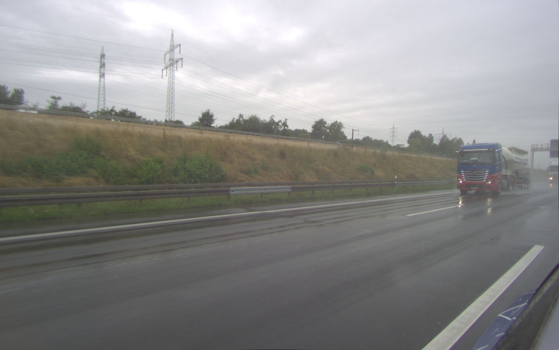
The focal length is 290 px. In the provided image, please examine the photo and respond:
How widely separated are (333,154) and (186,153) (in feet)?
57.6

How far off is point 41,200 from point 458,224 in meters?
12.6

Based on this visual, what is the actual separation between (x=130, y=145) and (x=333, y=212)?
12.3 meters

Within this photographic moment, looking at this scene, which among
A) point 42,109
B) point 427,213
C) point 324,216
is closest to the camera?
point 324,216

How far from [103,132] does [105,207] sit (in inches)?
352

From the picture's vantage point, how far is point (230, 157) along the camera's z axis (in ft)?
67.0

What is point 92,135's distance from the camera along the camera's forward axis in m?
16.1

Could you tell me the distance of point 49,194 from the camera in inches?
363

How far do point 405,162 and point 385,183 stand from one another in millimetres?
17213

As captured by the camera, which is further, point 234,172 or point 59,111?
point 59,111

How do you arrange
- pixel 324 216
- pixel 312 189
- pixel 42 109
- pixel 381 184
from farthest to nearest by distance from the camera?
pixel 42 109, pixel 381 184, pixel 312 189, pixel 324 216

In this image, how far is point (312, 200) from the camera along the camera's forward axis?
55.2ft

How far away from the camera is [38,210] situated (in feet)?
30.7

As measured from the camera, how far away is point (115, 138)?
16.9m

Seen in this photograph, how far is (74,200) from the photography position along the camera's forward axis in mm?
9628

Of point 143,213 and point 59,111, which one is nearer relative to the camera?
point 143,213

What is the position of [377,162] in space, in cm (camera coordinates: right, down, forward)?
(1094, -93, 3116)

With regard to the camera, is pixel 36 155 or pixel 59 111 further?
pixel 59 111

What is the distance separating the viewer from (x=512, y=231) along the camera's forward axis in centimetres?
717

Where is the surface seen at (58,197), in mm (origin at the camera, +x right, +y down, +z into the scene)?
(-7086, 791, 9405)

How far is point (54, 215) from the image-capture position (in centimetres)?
905

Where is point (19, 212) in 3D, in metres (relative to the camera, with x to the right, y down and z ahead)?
(-7.79, 1.20, 8.80)

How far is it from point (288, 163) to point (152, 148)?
33.5 feet
